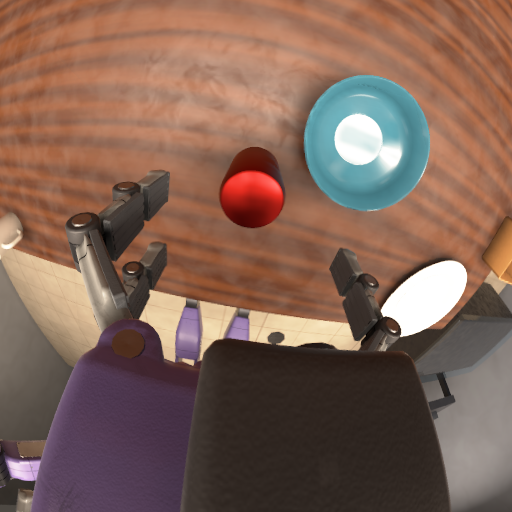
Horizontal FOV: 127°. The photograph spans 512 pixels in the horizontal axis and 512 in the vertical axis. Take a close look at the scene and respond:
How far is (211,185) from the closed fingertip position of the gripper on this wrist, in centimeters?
19.6

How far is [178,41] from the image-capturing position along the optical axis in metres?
0.191

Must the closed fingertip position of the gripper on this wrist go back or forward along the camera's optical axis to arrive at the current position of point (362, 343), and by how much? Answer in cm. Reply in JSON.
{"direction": "back", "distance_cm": 3.9}

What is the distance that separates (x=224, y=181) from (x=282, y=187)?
0.054m

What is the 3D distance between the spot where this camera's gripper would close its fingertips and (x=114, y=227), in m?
0.093

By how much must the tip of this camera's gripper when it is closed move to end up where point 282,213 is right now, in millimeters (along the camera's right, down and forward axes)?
(41, -55, 186)

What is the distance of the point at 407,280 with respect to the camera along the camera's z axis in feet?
1.299

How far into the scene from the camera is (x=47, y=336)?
235.0 centimetres

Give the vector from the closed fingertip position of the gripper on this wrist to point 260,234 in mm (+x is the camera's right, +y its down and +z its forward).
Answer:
(9, -25, 209)

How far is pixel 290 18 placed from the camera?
0.568 ft

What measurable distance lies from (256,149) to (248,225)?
0.108 metres

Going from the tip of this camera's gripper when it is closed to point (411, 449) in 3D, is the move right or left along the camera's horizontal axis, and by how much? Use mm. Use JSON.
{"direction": "right", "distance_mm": 19}

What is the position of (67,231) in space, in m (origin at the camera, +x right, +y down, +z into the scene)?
(-0.069, -0.009, 0.065)

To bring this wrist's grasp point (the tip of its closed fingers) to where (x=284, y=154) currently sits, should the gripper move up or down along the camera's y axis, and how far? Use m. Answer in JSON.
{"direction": "up", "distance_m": 0.127}

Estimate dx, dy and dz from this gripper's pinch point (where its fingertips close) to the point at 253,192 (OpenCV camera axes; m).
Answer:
(-0.001, -0.050, 0.054)

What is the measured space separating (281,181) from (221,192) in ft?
0.188

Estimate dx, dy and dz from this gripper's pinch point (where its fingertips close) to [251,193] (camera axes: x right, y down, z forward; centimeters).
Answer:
(-0.3, -4.9, 5.4)

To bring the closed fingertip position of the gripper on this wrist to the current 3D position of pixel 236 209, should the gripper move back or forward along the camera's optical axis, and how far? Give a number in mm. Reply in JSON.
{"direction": "forward", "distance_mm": 64}

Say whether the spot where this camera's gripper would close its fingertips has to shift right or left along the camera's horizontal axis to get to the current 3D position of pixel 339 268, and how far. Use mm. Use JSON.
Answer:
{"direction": "right", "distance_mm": 59}

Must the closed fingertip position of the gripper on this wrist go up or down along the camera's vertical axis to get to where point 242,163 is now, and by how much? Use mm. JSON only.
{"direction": "up", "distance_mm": 81}
